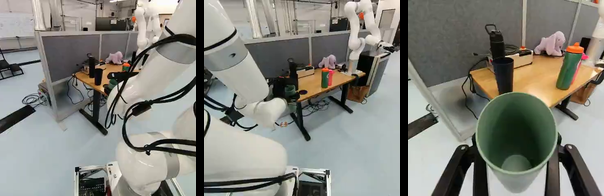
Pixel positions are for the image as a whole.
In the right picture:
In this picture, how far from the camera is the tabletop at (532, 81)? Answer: Roughly 58.2 cm from the viewpoint.
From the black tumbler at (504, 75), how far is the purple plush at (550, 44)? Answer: About 72.9 cm apart.
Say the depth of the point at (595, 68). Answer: 68.3 cm from the camera.
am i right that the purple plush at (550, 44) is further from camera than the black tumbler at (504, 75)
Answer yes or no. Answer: Yes
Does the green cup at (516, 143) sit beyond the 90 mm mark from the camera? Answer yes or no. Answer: Yes
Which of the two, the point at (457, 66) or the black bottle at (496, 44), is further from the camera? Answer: That's the point at (457, 66).
